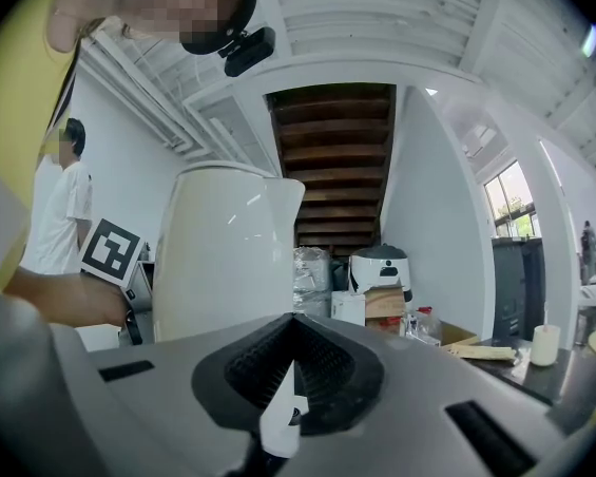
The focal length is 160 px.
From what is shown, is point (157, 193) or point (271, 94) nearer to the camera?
point (271, 94)

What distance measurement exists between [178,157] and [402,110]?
2.864 metres

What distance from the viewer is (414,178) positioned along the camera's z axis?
4.364 feet

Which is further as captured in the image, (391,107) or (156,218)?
(156,218)

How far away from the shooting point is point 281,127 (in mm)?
1580

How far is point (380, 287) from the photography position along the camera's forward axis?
3.652ft

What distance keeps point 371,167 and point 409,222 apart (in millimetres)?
803

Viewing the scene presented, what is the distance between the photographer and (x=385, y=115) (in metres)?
1.329

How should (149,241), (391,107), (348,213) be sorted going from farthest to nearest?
(348,213) > (149,241) > (391,107)

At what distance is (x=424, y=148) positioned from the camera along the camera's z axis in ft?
3.480

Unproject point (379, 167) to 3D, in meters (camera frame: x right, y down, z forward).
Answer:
(1.002, -0.875, 1.754)

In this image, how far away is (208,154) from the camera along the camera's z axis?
209.9 centimetres

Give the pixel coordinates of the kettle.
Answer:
[223, 258]

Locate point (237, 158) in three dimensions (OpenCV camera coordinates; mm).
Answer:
(-887, -1190, 2134)

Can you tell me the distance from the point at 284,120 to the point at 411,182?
1.512 m

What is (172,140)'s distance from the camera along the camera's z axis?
4.979ft

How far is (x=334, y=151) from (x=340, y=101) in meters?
0.534

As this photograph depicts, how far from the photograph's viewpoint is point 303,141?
1672 millimetres
